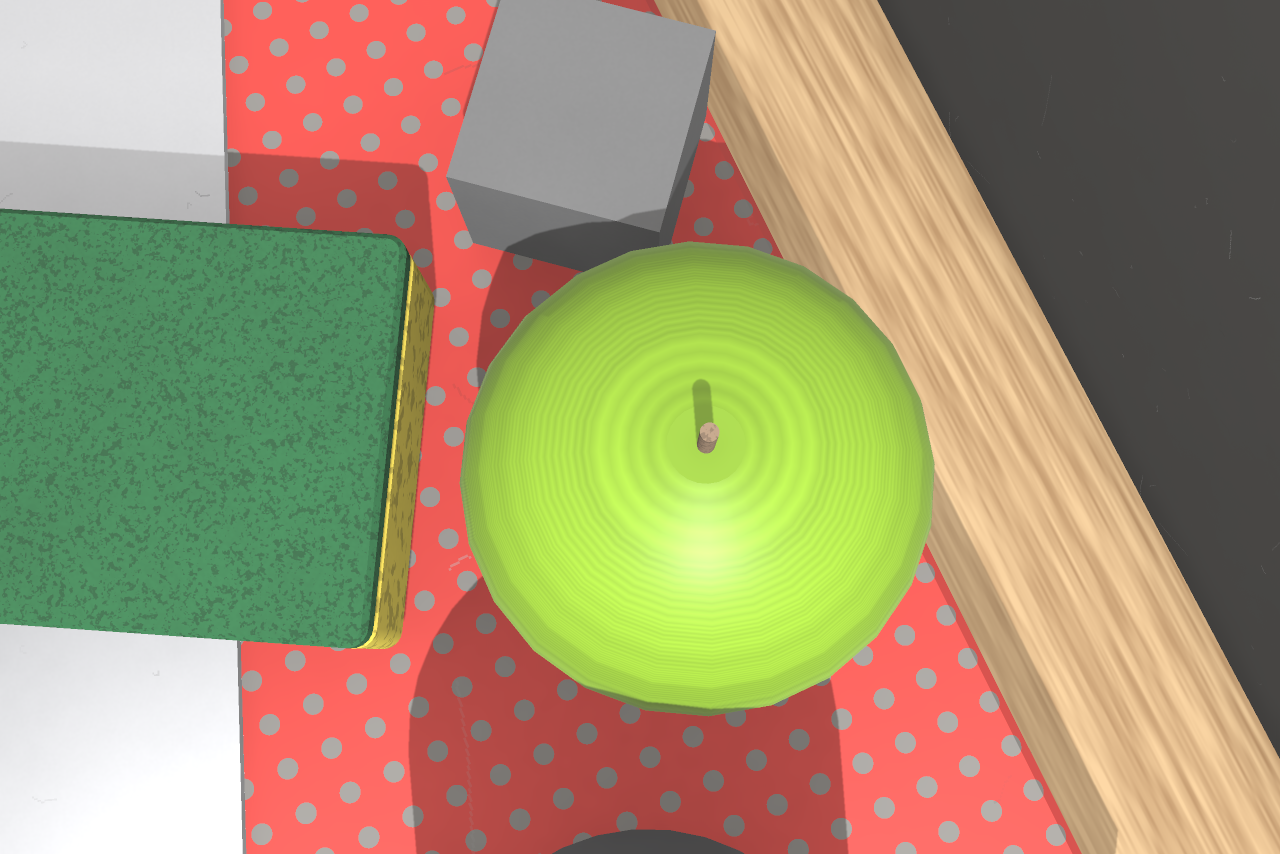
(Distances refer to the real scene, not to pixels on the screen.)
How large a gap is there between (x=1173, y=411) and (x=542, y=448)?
721mm

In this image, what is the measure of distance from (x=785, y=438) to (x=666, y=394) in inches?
0.68

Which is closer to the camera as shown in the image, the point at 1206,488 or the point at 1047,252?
the point at 1206,488

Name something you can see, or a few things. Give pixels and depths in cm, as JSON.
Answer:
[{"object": "block", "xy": [581, 130], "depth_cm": 22.4}]

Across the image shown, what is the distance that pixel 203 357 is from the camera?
8.63 inches

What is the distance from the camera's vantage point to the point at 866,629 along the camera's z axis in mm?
199

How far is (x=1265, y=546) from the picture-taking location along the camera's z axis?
31.04 inches

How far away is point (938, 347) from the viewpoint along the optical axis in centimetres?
94.7

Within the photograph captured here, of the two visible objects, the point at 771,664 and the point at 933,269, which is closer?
the point at 771,664

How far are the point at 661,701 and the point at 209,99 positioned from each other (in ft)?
0.487

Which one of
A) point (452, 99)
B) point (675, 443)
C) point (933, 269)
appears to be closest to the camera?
point (675, 443)

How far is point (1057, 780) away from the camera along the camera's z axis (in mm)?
898

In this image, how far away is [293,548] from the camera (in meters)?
0.214

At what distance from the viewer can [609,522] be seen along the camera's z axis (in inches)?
7.24

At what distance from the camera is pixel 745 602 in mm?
185

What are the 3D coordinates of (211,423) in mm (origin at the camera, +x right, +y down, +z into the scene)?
(-69, -1, 217)

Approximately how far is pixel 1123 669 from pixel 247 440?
2.659 feet

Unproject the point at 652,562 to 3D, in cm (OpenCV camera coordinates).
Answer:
(0.2, 1.8, 18.3)
